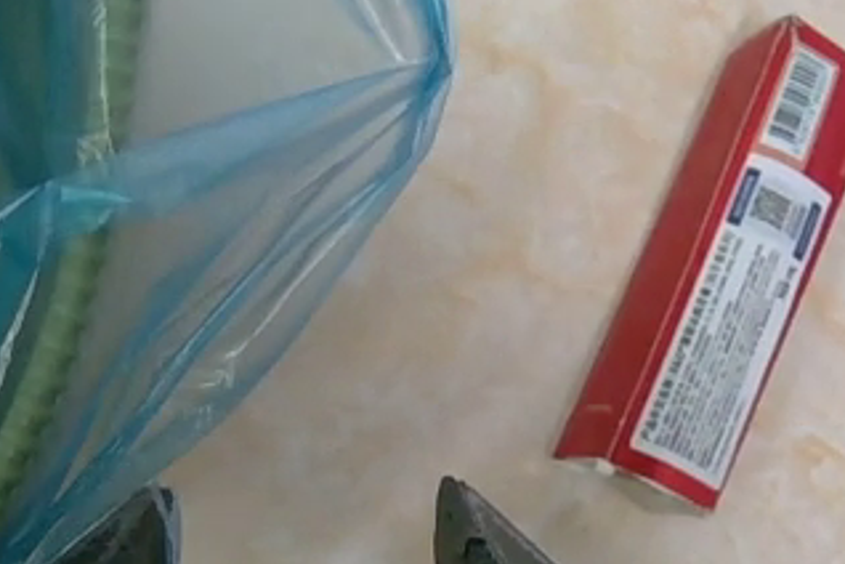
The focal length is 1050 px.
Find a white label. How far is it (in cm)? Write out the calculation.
Pixel: (732, 328)
Endpoints: (688, 302), (780, 339)
Apparent span = sqrt((780 - 688)^2 + (339 - 302)^2) = 99 px
True span ≈ 3.6 cm
Distance = focal length * true span / apparent span = 1050 * 3.6 / 99 = 38.2 cm
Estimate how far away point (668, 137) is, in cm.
42.5
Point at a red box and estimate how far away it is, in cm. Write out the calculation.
Pixel: (742, 227)
Endpoints: (655, 228), (803, 289)
Apparent span = sqrt((803 - 655)^2 + (289 - 228)^2) = 160 px
True span ≈ 5.9 cm
Distance = focal length * true span / apparent span = 1050 * 5.9 / 160 = 38.7 cm
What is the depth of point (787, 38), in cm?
38.9
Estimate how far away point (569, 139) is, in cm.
42.0
